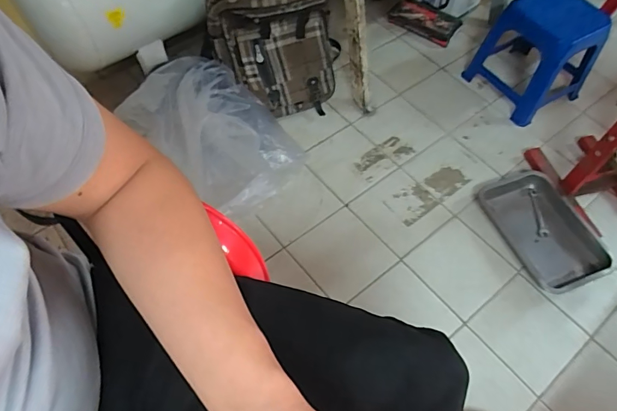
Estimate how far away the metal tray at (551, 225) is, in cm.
102.9
